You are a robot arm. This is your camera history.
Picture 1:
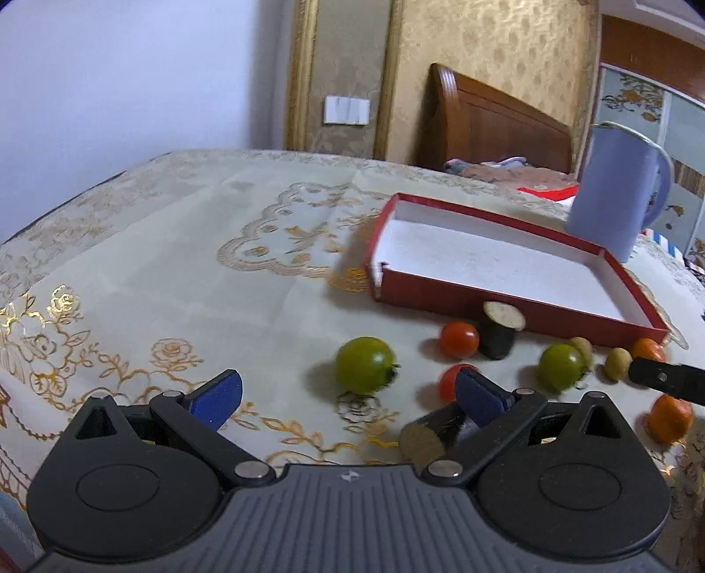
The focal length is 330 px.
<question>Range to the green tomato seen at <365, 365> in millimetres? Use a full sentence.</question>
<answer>Along the camera's viewing axis, the green tomato seen at <365, 365> is 173 mm out.</answer>
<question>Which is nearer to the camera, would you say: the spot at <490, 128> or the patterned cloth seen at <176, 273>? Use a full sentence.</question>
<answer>Of the spot at <490, 128> and the patterned cloth seen at <176, 273>, nearest the camera position is the patterned cloth seen at <176, 273>.</answer>
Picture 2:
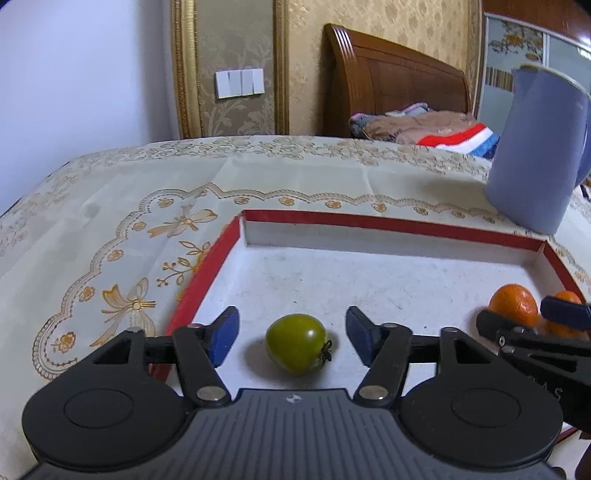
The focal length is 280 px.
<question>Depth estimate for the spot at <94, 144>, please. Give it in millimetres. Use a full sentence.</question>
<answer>The z-distance from the camera to the spot at <94, 144> is 630 mm.</answer>
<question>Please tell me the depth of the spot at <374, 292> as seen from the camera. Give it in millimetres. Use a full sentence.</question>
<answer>Looking through the camera, the spot at <374, 292> is about 201 mm away.</answer>
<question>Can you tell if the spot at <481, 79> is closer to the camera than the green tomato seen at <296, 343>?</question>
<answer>no</answer>
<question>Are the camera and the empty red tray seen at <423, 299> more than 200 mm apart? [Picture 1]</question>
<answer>yes</answer>
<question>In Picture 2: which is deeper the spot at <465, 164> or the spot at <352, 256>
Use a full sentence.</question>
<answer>Of the two, the spot at <465, 164> and the spot at <352, 256>, the farther is the spot at <465, 164>.</answer>
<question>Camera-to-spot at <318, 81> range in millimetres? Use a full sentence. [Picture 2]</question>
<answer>The camera is separated from the spot at <318, 81> by 1002 mm.</answer>
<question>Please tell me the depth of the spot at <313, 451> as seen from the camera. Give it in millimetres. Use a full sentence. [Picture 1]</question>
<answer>The spot at <313, 451> lies at roughly 149 mm from the camera.</answer>
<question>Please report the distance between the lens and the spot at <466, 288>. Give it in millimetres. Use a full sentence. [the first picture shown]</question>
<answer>Along the camera's viewing axis, the spot at <466, 288> is 231 mm out.</answer>
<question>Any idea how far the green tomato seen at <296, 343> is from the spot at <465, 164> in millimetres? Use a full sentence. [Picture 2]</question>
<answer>The direct distance between the green tomato seen at <296, 343> and the spot at <465, 164> works out to 516 mm.</answer>
